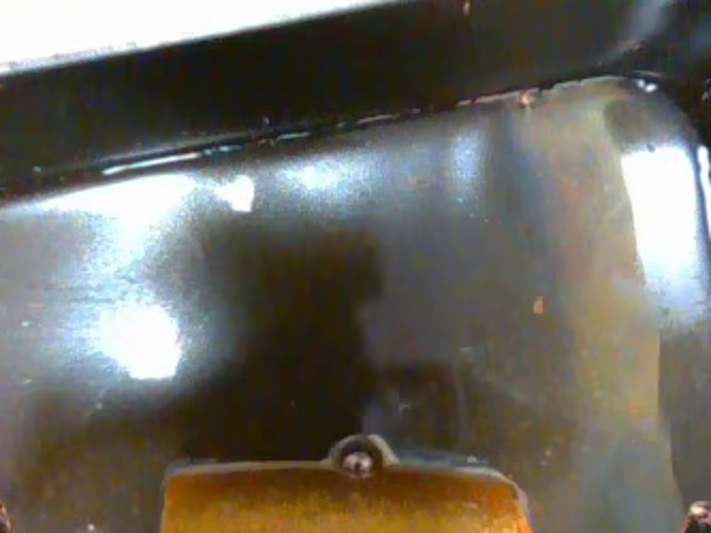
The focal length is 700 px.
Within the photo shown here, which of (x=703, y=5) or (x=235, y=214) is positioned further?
(x=235, y=214)

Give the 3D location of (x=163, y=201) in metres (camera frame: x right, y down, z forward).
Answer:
(-0.031, -0.010, 0.112)

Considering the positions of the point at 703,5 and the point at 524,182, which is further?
the point at 524,182

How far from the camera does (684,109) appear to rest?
0.118 metres

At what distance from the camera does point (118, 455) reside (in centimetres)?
11.3

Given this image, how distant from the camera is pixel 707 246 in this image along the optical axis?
0.395 feet

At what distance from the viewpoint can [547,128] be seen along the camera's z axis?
4.64 inches

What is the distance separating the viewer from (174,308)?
11.3 centimetres

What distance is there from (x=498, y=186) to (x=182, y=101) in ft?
0.179

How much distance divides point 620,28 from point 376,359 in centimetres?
6.2

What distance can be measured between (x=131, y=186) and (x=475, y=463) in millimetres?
74

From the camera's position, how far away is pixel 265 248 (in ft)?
0.374

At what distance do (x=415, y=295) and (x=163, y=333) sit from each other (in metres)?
0.042

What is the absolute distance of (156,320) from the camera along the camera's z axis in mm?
113

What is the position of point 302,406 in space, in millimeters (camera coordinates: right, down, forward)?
(-9, 24, 116)

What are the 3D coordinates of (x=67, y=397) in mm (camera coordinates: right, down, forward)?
(-47, 21, 111)

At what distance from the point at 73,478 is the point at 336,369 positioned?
4.7 cm

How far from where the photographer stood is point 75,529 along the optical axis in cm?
11.2

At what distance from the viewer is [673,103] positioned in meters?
0.118

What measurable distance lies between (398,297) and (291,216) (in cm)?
2.2
